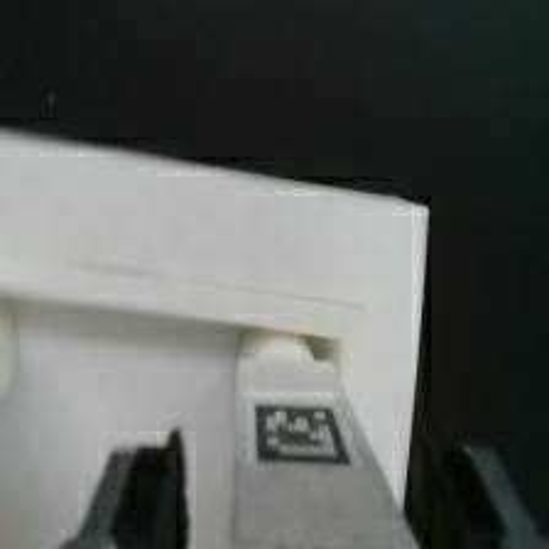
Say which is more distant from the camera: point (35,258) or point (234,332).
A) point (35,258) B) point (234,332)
B
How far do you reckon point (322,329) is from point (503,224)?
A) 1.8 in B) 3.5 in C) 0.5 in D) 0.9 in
B
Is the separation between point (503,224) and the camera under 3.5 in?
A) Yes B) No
B
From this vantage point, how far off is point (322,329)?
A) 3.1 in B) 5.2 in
B
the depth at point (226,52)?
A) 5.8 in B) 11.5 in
A
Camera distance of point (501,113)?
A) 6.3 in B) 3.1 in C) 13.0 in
A
